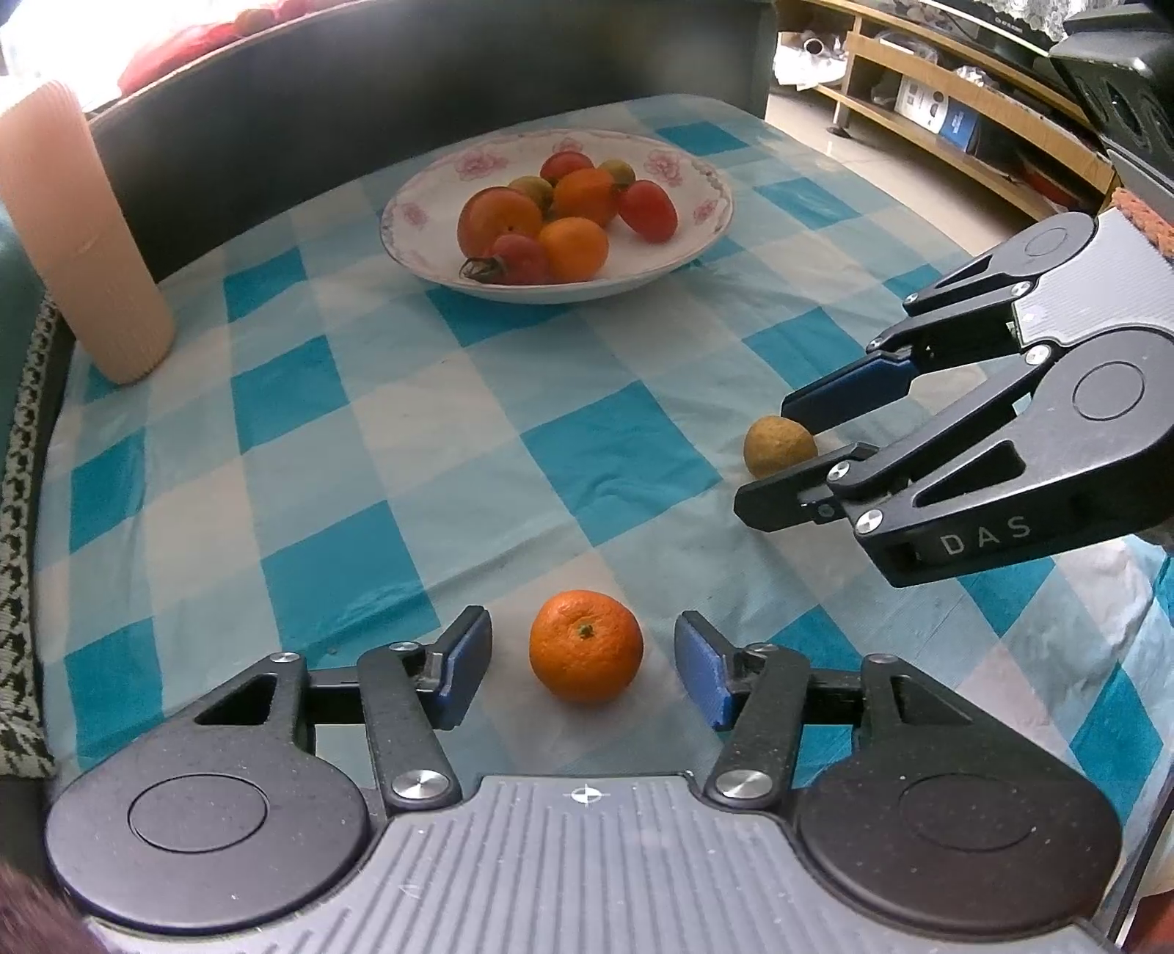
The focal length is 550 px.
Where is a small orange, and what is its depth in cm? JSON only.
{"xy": [585, 637], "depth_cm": 13.8}
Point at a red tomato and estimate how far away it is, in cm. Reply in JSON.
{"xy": [646, 207], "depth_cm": 24.2}
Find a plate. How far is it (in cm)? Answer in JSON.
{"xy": [417, 227], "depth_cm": 25.4}
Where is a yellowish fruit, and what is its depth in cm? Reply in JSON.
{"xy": [776, 445], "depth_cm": 17.6}
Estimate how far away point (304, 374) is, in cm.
22.3
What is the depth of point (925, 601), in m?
0.163
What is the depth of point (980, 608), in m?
0.159
